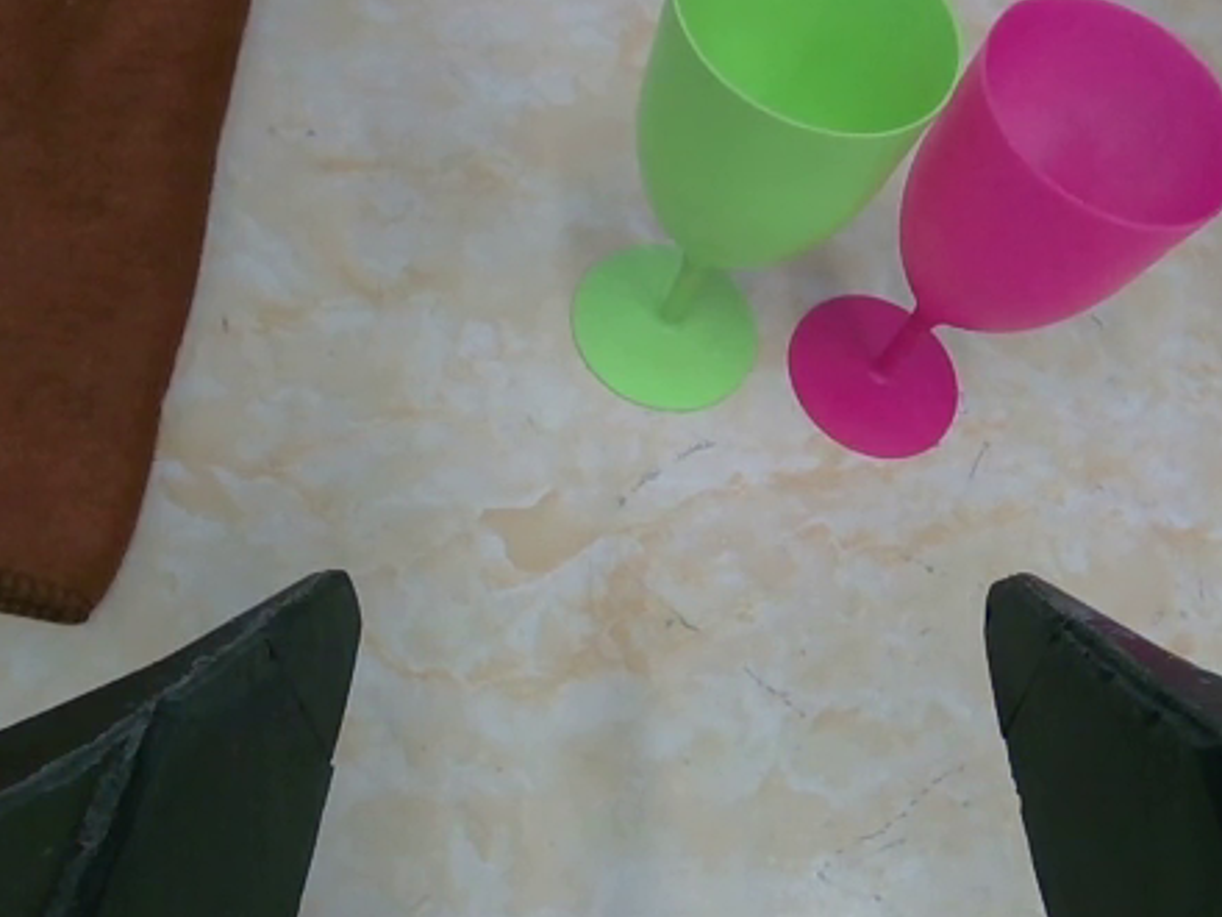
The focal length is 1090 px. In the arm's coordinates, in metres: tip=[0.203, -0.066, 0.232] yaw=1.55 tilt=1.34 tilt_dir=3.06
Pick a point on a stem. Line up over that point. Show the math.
Stem: at (681, 287)
Going straight down, the gripper lands at: (503, 826)
Error right in the image ≈ 0.048 m
Error up in the image ≈ 0.189 m
Image right, in the arm's axes = (cos(yaw), sin(yaw)) = (cos(1.55), sin(1.55)) = (0.021, 1.000)
Image up, in the arm's axes = (-sin(yaw), cos(yaw)) = (-1.000, 0.021)
Move = error right × image right + error up × image up = 0.048 × (0.021, 1.000) + 0.189 × (-1.000, 0.021) = (-0.188, 0.052) m
New position = tip + move = (0.203, -0.066) + (-0.188, 0.052) = (0.015, -0.014) m
Distance to move = √((-0.188)² + 0.052²) = 0.195 m
Already lined up (within 0.02 m)? 0.195 ≥ 0.02, so no
